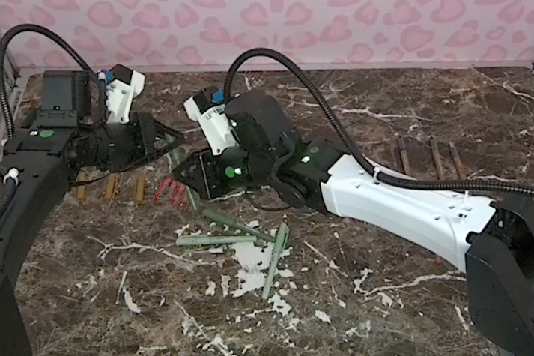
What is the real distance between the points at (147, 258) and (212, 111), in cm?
33.5
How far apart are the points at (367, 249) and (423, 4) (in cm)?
52.0
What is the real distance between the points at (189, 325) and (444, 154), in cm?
57.2
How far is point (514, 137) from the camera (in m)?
1.110
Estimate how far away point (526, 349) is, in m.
0.514
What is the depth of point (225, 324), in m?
0.877
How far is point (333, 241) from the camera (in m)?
0.968
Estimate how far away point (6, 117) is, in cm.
68.0
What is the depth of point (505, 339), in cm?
52.9
